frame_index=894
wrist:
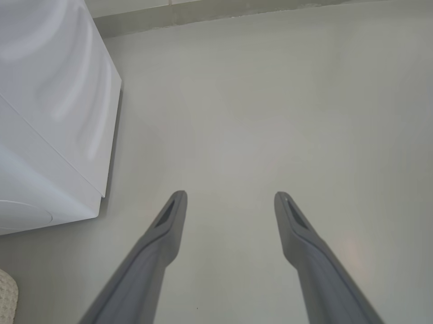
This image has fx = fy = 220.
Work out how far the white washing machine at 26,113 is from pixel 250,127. approximately 36.2 cm
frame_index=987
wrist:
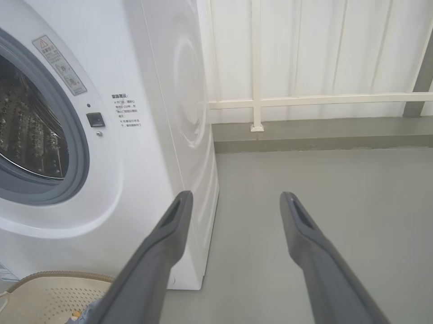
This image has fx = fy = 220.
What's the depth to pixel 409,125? approximately 100.0 cm
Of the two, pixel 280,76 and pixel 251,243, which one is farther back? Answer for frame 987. pixel 280,76
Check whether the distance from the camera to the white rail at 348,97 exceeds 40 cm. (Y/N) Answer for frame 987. Y
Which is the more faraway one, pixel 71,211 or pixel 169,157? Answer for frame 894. pixel 169,157
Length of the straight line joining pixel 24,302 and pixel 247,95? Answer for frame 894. approximately 55.6 cm
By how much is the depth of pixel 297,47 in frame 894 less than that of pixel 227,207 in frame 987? 14.4 cm
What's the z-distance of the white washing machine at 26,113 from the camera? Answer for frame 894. approximately 24.9 cm
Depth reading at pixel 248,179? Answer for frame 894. approximately 39.9 cm
